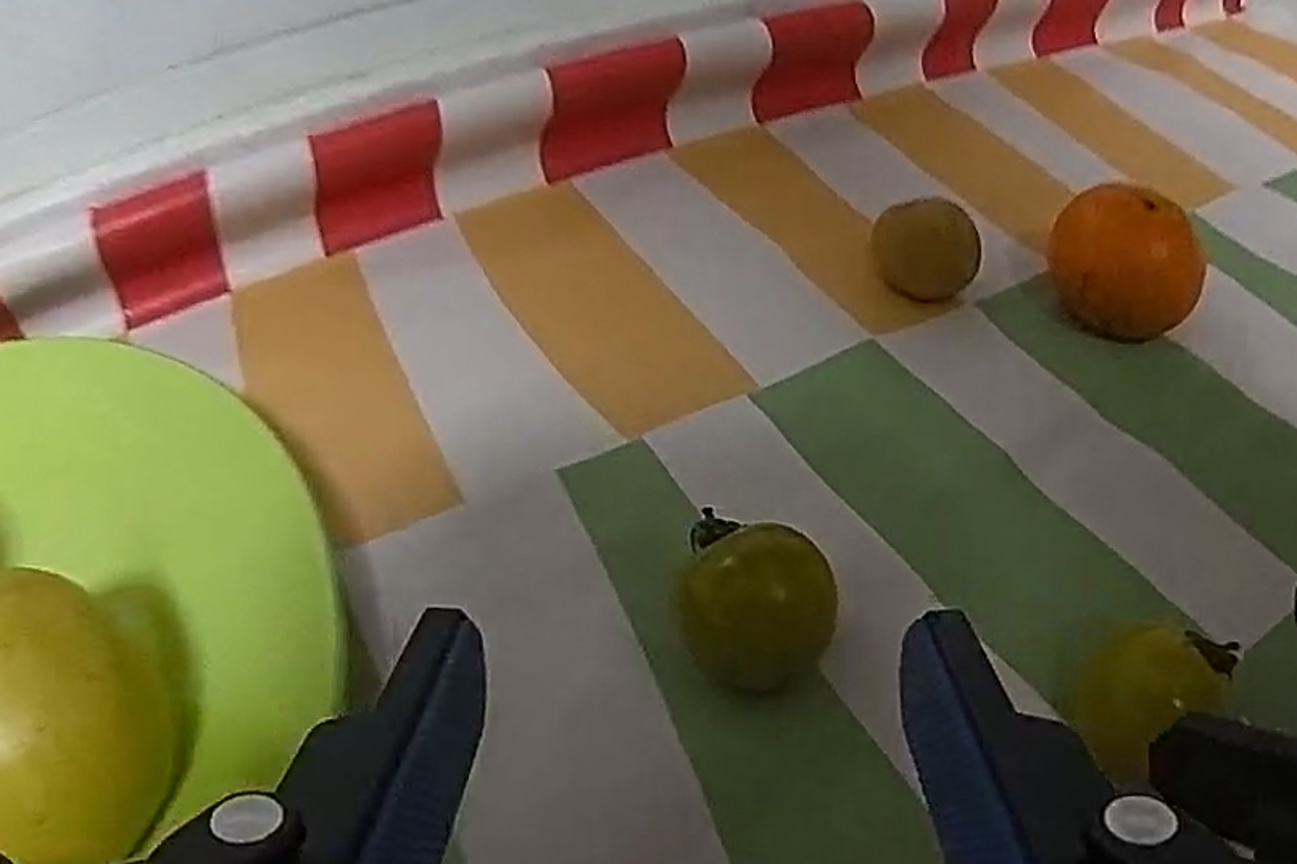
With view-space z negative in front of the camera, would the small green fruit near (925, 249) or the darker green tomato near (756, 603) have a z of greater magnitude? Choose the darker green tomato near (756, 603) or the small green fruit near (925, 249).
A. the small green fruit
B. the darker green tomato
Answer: A
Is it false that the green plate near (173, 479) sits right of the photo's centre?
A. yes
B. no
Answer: A
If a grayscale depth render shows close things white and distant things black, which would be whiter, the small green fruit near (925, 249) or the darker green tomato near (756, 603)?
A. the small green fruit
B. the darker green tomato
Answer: B
